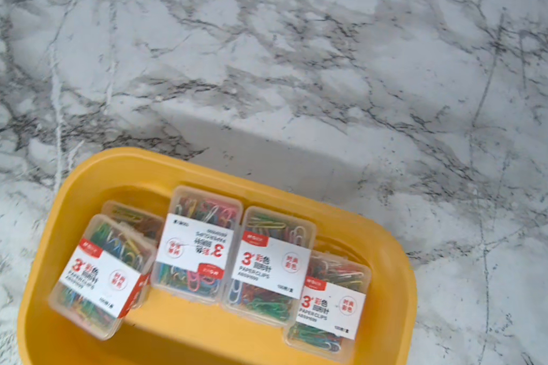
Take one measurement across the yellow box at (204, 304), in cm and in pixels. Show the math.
Actual size ~ 24.6 cm
Endpoints: (33, 263), (407, 354)
Size in the image = sqrt((407 - 33)**2 + (354 - 263)**2) = 385 px
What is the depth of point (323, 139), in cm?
30.9
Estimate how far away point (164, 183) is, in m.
0.266
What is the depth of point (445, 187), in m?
0.301
